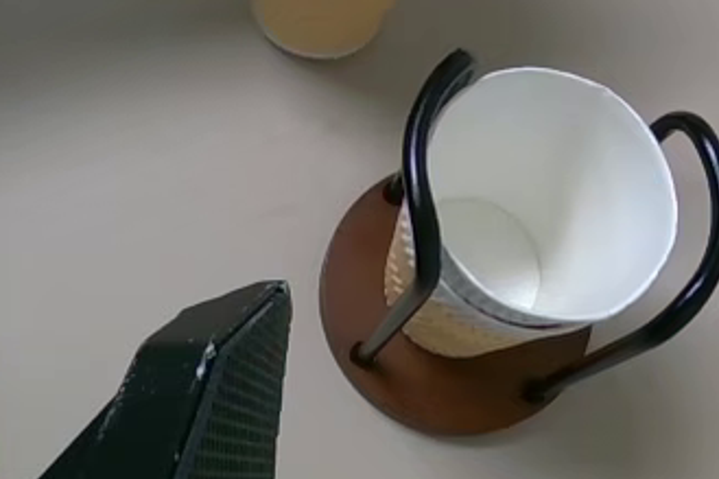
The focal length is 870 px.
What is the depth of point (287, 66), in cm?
34.4
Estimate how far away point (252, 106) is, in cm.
33.5
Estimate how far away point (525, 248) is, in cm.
30.8
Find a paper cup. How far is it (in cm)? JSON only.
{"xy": [554, 191], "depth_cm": 28.7}
